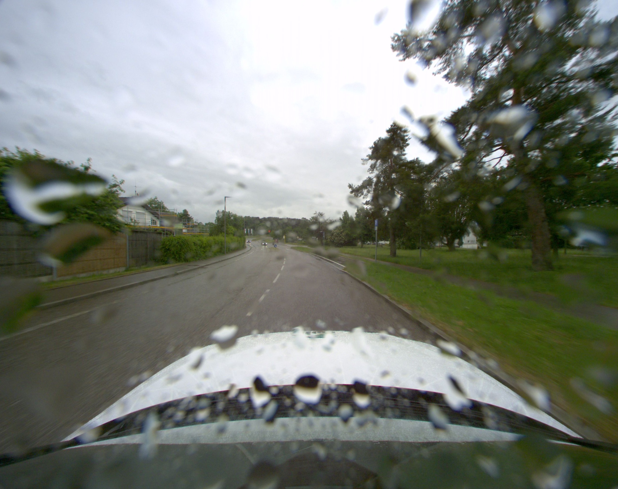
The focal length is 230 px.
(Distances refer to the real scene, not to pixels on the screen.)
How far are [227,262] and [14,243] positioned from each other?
1310 centimetres

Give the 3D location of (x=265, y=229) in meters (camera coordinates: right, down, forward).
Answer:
(-9.64, -2.66, 46.12)

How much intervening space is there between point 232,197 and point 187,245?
15275 mm

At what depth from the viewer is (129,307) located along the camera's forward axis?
19.3 ft

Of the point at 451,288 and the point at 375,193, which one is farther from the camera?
the point at 375,193

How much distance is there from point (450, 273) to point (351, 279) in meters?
5.47

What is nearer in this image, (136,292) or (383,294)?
(383,294)

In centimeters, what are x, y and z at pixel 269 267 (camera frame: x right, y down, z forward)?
(-293, 161, 1544)

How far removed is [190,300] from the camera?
651 cm

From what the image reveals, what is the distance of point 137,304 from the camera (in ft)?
20.4

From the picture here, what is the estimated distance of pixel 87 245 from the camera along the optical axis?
37.4ft

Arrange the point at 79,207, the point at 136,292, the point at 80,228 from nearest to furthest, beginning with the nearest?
the point at 136,292
the point at 79,207
the point at 80,228

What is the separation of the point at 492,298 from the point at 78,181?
16.0 meters

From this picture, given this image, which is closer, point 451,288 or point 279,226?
point 451,288

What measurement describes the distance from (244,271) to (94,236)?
766 cm

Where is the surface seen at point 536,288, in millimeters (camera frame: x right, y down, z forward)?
(7120, 1429, 7378)

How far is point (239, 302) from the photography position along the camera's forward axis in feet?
20.5

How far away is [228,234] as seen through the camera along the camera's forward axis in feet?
146

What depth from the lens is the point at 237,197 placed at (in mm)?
32463

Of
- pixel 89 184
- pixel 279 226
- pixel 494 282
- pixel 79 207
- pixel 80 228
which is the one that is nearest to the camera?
pixel 494 282

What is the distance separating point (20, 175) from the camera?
7798mm

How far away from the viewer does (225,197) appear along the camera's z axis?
3240 centimetres

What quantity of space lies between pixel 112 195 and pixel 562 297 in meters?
18.3
